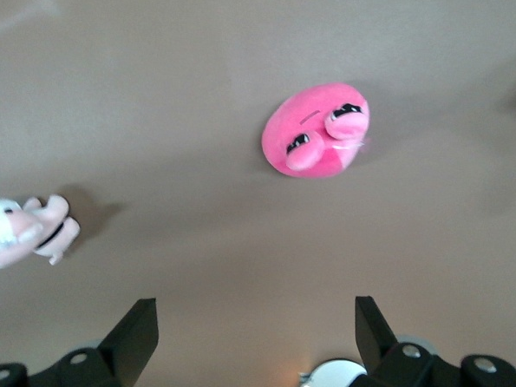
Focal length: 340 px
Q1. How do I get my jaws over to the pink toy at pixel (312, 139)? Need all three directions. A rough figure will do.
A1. right 6 cm; up 8 cm; forward 31 cm

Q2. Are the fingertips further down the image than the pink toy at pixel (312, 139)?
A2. yes

